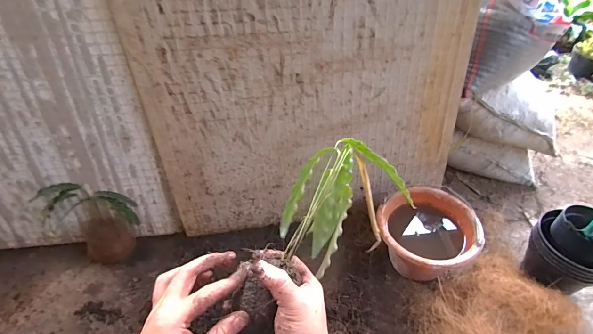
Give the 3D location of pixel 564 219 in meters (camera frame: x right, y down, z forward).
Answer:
(0.627, 0.122, 0.731)

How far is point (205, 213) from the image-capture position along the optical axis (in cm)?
96.5

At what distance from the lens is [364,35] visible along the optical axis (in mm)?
730

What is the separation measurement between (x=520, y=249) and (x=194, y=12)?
101.8 centimetres

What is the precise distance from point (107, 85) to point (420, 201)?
2.677 feet

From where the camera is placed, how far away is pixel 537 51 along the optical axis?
32.45 inches

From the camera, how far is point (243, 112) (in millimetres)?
806

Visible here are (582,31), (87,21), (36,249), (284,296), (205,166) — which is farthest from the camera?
(582,31)

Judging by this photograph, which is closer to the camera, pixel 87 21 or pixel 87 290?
pixel 87 21

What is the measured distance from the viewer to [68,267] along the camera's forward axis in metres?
0.960

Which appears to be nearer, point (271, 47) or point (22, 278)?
point (271, 47)

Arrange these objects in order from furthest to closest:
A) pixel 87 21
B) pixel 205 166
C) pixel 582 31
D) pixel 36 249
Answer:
pixel 582 31, pixel 36 249, pixel 205 166, pixel 87 21

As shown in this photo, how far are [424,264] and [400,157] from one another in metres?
0.310

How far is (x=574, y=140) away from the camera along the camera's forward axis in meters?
1.243

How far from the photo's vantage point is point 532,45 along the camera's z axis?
2.659 feet

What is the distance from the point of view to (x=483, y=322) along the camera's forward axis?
2.175 feet

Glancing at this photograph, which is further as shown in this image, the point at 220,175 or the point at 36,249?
the point at 36,249

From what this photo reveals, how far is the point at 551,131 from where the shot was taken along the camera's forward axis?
3.140 ft

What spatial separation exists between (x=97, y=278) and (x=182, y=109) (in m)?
0.531

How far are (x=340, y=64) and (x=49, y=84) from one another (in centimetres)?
63.9

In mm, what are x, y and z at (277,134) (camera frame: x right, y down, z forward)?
(-48, -83, 856)

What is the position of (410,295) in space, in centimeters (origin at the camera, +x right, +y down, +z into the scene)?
(29.3, 32.6, 82.9)

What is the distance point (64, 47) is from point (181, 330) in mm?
681
